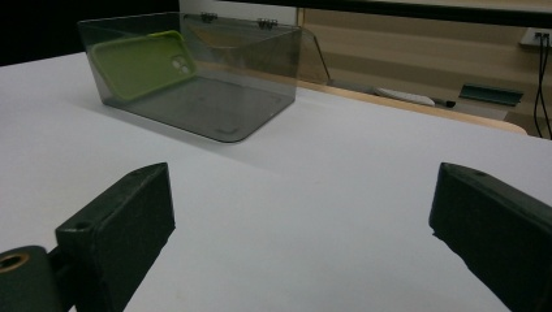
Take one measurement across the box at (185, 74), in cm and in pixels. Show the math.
Actual span ≈ 25.4 cm
Edges: (91, 63), (296, 87)
Apparent span = √((296 − 91)² + (87 − 63)²) = 206 px
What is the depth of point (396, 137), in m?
0.324
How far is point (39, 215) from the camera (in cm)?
20.3
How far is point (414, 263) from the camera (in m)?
0.179
